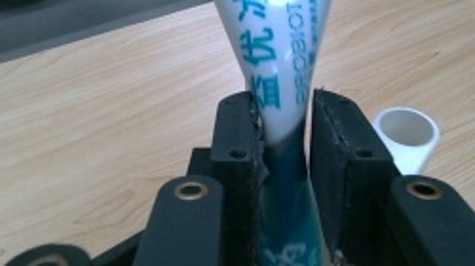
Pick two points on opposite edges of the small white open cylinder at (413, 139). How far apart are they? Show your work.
Real size ~ 2.4 cm
Edges: (394, 107), (426, 161)
Size in pixels = sqrt((426 - 394)**2 + (161 - 107)**2) = 63 px
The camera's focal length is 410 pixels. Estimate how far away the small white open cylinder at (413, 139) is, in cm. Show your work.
Distance = focal length * real size / size in pixels = 410 * 2.4 / 63 = 15.6 cm
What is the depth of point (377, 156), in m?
0.076
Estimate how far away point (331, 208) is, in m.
0.083
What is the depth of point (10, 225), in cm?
23.4
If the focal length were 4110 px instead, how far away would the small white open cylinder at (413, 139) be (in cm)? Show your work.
Distance = focal length * real size / size in pixels = 4110 * 2.4 / 63 = 156.6 cm
